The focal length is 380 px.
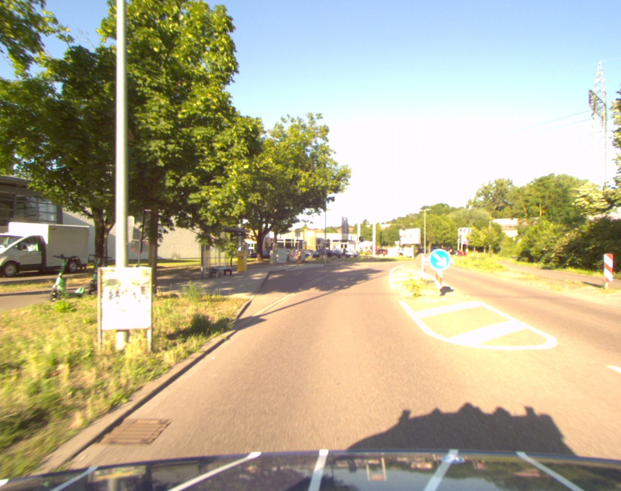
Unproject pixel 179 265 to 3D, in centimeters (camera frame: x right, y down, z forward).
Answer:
(-982, 151, 2928)

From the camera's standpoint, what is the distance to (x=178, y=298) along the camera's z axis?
12.1m

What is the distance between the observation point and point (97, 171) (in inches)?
353

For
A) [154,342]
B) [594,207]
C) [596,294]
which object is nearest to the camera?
[154,342]

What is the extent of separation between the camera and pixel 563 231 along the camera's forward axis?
2821cm

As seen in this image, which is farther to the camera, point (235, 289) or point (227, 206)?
point (235, 289)

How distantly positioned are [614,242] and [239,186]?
2127cm

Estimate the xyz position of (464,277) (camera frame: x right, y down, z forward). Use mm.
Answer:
(8323, 1739, 20396)

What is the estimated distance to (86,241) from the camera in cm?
2097

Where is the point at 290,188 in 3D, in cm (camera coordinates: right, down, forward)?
(-172, -489, 3382)

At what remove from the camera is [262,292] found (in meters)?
14.7

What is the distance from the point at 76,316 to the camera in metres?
8.23

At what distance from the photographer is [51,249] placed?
18.7 metres

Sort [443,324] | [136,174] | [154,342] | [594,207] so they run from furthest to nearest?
[594,207]
[136,174]
[443,324]
[154,342]

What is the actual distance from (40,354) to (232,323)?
3670 mm

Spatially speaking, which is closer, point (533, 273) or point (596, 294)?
point (596, 294)

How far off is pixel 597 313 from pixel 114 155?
11325 mm

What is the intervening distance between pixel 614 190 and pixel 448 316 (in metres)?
13.8

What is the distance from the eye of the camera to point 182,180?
9817mm

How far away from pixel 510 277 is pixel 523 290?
6.46 meters

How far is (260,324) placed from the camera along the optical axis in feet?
29.2

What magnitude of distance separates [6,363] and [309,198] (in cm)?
3151

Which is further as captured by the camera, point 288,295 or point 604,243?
point 604,243
